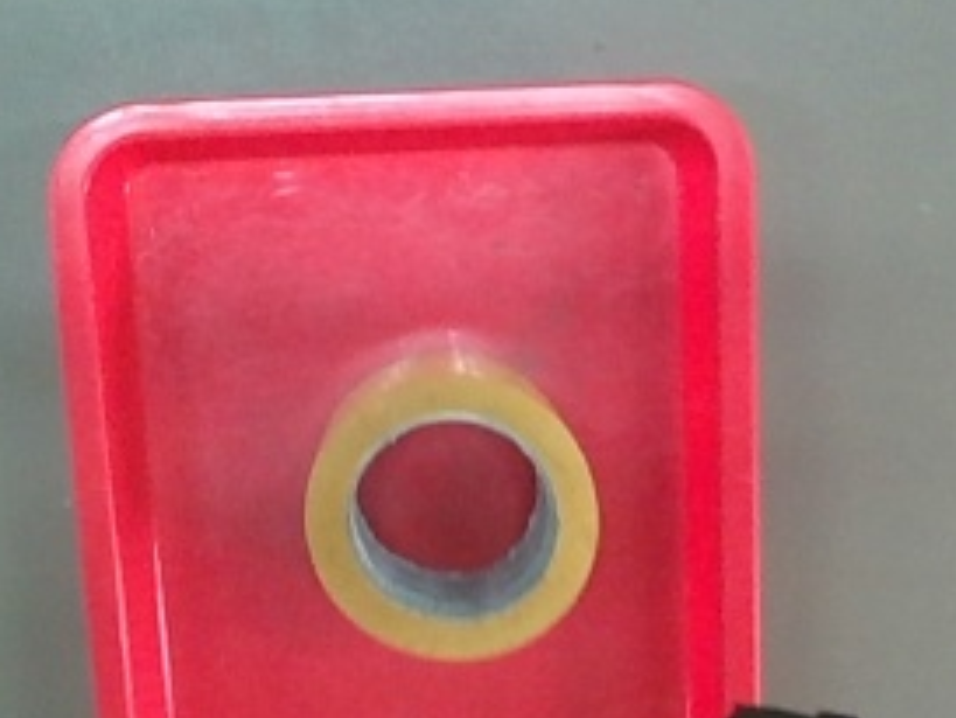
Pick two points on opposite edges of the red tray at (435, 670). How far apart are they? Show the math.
Actual size ≈ 26.6 cm
Opposite edges: (80, 518), (755, 489)
Apparent size = sqrt((755 - 80)^2 + (518 - 489)^2) = 676 px
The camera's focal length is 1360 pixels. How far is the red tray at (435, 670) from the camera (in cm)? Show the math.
Depth = focal length * actual size / apparent size = 1360 * 26.6 / 676 = 53.5 cm
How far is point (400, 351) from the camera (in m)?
0.547
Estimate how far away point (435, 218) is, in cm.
53.8
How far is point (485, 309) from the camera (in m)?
0.547
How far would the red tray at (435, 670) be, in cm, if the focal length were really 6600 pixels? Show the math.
Depth = focal length * actual size / apparent size = 6600 * 26.6 / 676 = 259.7 cm
